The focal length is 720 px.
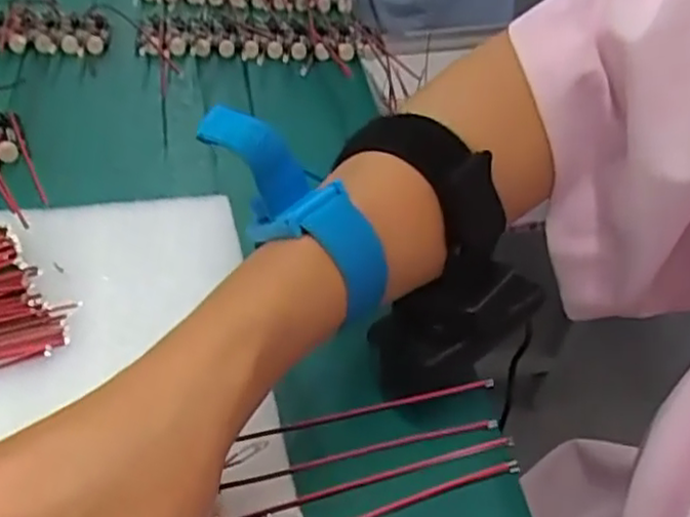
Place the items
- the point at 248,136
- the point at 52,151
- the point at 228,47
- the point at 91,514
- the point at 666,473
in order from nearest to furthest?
the point at 91,514 → the point at 248,136 → the point at 666,473 → the point at 52,151 → the point at 228,47

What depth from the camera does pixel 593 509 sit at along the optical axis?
1.321 feet

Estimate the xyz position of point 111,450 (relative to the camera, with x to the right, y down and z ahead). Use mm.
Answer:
(-55, 45, 165)

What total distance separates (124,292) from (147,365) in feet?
0.379

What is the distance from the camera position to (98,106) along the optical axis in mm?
431

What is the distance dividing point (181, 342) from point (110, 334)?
0.319ft

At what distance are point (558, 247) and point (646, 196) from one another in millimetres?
52

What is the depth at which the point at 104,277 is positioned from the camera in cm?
30.6

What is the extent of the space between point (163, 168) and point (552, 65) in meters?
0.218

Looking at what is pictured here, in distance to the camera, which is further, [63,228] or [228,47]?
[228,47]

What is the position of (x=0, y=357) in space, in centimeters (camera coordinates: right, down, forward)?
(-13.0, 3.7, 26.5)

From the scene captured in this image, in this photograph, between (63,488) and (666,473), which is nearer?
(63,488)

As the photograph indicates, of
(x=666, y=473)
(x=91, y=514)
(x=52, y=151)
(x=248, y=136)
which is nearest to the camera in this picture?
(x=91, y=514)

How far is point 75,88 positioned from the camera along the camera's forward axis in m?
0.441

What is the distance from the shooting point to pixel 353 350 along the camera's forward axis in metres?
0.274

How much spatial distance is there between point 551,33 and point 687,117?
5.6 centimetres

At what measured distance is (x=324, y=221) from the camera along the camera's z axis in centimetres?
21.9

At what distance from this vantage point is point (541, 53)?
0.260m

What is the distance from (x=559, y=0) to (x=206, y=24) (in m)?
0.300

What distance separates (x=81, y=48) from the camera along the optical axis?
1.494 feet

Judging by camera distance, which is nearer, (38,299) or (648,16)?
(648,16)

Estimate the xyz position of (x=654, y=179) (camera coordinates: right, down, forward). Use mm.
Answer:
(100, -26, 242)

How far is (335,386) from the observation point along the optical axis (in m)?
0.274
